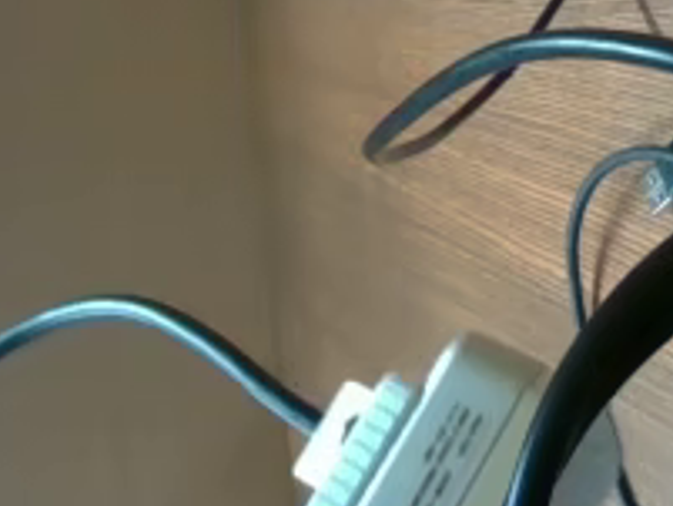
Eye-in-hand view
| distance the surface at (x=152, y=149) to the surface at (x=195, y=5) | 101 millimeters |
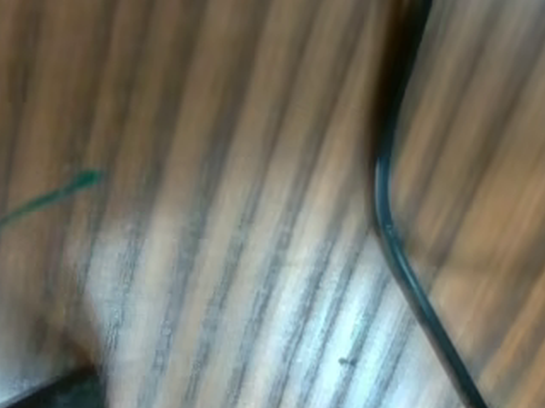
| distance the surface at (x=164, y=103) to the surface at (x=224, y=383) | 54 millimeters |
